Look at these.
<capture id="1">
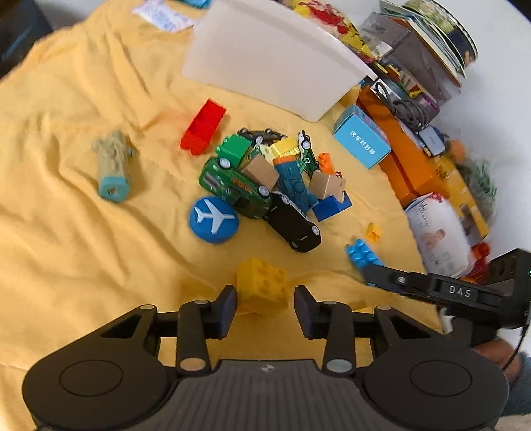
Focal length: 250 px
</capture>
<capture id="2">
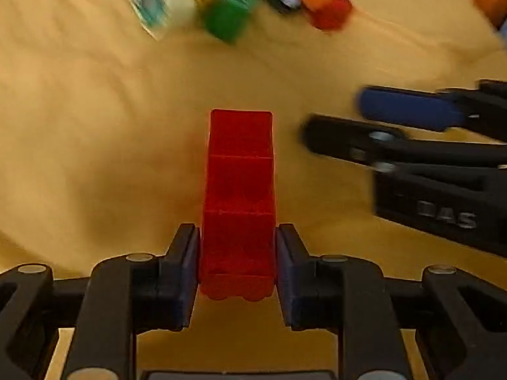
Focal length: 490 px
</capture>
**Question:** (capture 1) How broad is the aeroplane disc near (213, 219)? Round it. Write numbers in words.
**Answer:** four centimetres

